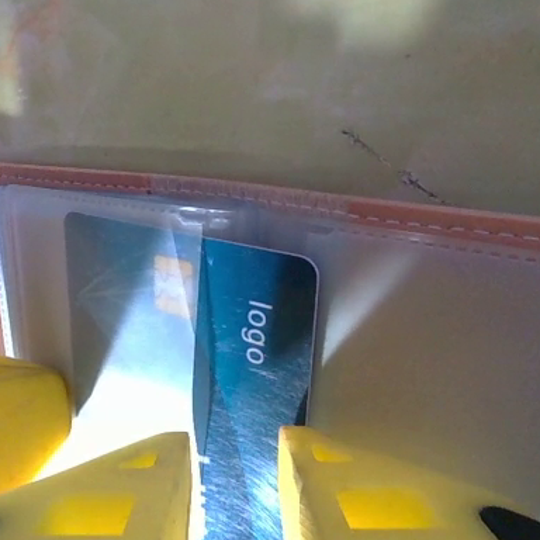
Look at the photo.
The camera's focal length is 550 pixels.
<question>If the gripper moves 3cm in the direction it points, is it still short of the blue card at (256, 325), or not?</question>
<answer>nope</answer>
